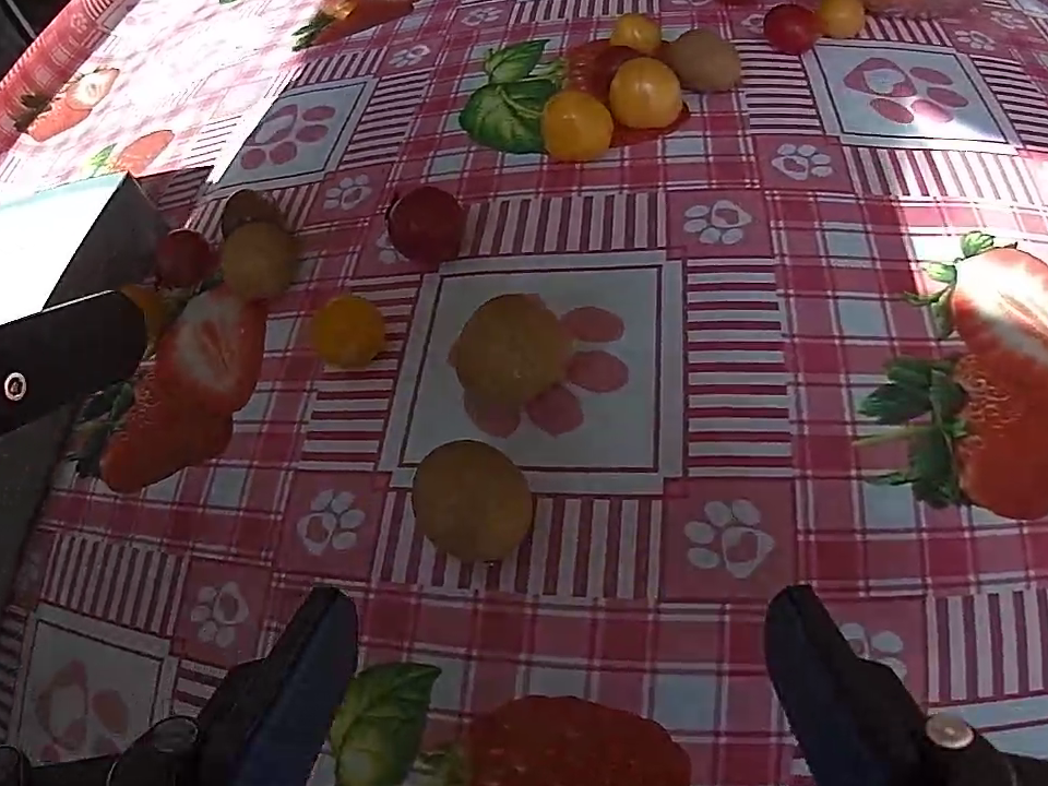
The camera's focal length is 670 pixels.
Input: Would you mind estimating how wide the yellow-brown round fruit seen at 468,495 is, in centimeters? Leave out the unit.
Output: 2.7
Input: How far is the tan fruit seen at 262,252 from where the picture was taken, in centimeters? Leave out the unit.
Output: 19.1
